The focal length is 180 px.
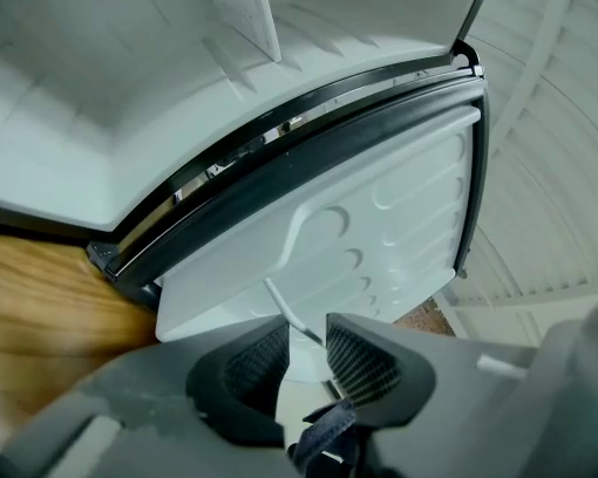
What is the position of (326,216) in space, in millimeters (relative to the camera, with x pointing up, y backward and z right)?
(20, -156, 25)

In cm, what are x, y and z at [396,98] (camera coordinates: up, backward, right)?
(10.7, -10.1, 7.5)

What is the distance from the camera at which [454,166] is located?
0.163m

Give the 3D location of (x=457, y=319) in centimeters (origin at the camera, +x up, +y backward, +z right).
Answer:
(-150.2, -237.3, 280.4)

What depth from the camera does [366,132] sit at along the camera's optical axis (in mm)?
107

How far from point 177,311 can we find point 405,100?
231 millimetres

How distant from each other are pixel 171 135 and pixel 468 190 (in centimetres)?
36.5

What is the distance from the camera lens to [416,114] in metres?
0.104

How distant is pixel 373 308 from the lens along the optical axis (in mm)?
299

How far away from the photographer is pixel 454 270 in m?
0.314

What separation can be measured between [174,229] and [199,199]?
0.102 feet

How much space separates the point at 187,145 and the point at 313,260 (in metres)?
0.156

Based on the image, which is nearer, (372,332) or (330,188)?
(372,332)

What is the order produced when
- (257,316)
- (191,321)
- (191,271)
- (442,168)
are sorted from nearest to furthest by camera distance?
(191,321) < (191,271) < (442,168) < (257,316)

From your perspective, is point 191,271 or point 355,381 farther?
point 191,271

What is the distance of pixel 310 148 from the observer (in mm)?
108

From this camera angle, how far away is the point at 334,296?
23.7 centimetres

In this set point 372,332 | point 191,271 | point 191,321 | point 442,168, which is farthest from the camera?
point 442,168

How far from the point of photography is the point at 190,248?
127 mm

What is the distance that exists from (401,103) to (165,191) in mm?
203

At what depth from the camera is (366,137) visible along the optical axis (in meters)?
0.109

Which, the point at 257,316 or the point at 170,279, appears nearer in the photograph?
the point at 170,279

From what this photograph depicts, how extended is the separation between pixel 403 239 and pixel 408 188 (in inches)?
2.93
